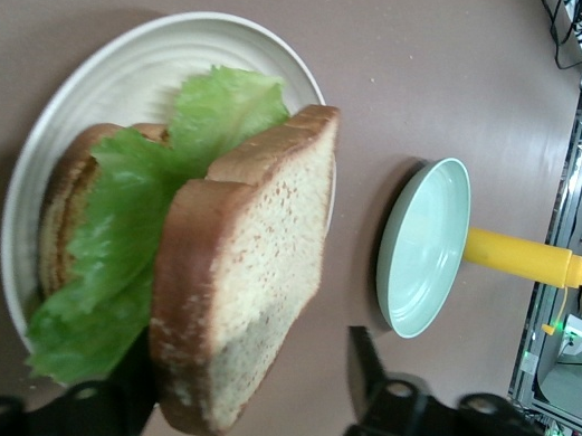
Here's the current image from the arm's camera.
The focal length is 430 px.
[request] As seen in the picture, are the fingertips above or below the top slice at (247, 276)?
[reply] below
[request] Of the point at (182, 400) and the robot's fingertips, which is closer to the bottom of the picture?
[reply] the point at (182, 400)
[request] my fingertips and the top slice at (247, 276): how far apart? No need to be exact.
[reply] ~5 cm
